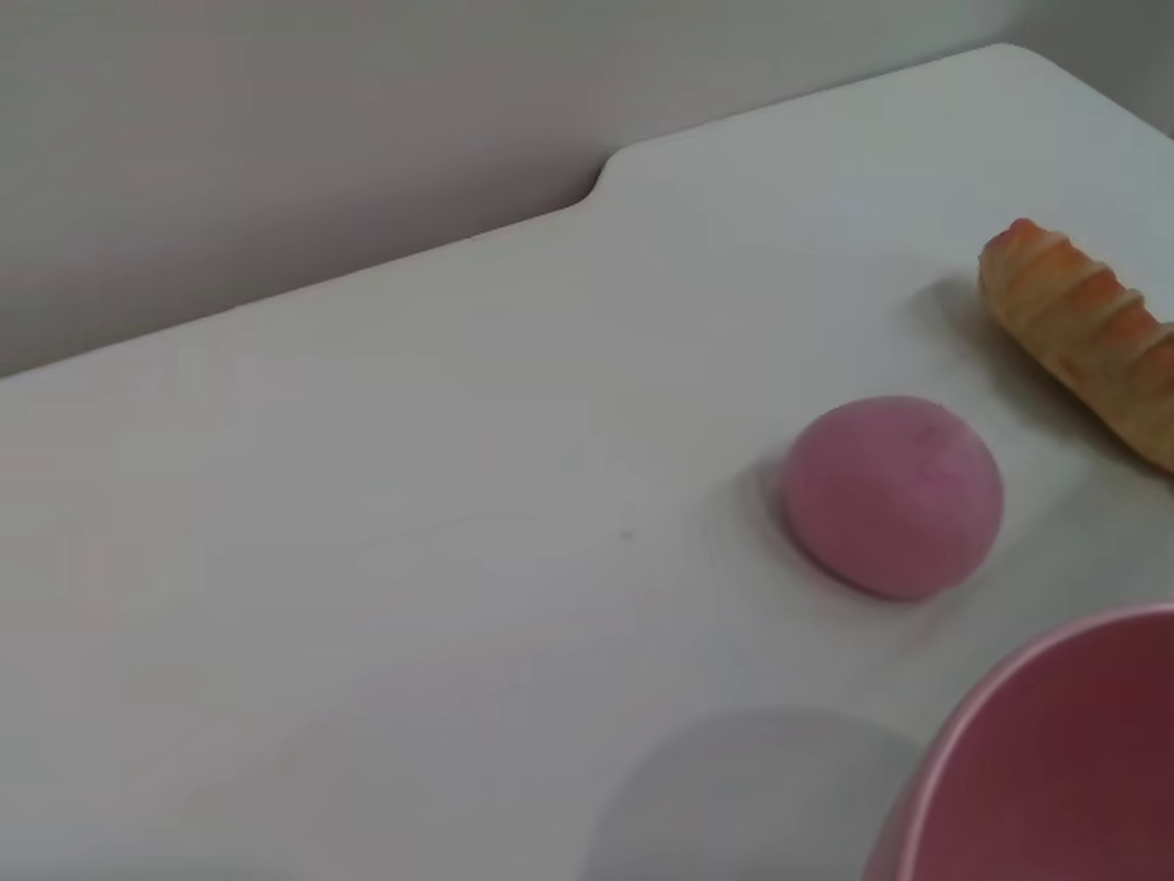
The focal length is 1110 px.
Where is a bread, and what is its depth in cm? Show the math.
Pixel: (1090, 329)
Endpoints: (1060, 379), (1139, 294)
Apparent size = √((1139 - 1060)² + (379 - 294)²) = 116 px
Physical size ≈ 4.0 cm
Depth = focal length × physical size / apparent size = 1110 × 4.0 / 116 = 38.3 cm
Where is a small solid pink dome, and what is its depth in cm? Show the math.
Pixel: (890, 481)
Endpoints: (803, 433), (985, 554)
Apparent size = √((985 - 803)² + (554 - 433)²) = 219 px
Physical size ≈ 6.4 cm
Depth = focal length × physical size / apparent size = 1110 × 6.4 / 219 = 32.4 cm
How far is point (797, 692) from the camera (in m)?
0.312
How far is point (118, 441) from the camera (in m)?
0.311
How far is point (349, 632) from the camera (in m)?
0.288
